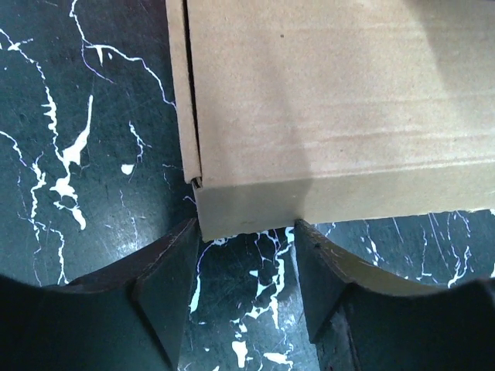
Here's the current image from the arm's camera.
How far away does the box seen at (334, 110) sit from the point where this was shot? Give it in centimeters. 10.9
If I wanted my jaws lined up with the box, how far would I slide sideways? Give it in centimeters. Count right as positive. +3.3
